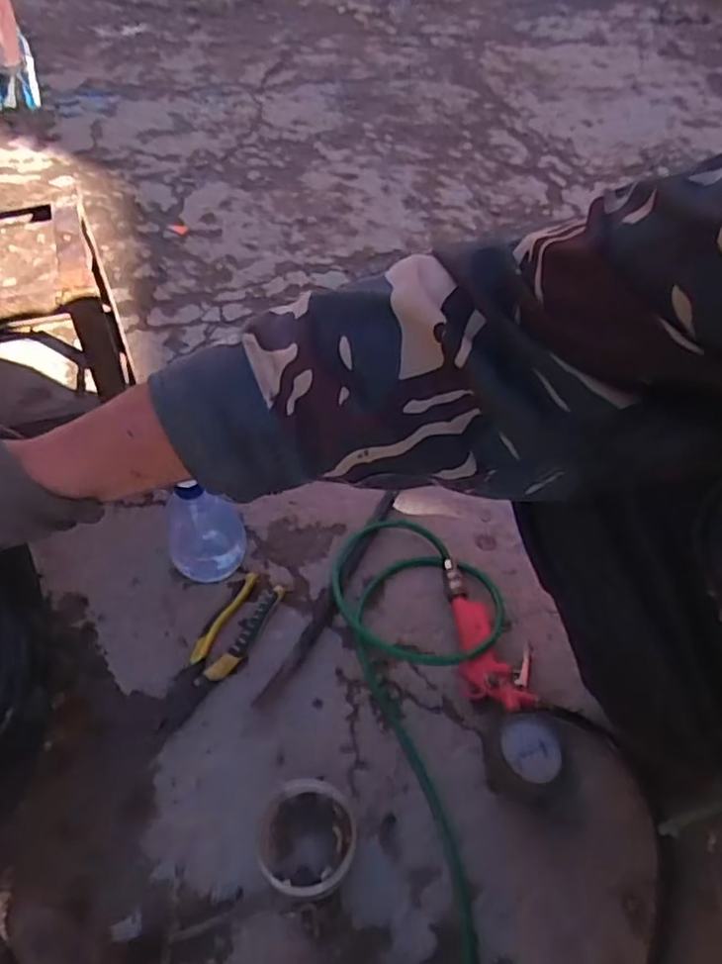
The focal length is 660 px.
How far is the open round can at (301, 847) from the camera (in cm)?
56.0
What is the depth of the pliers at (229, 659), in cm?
68.4
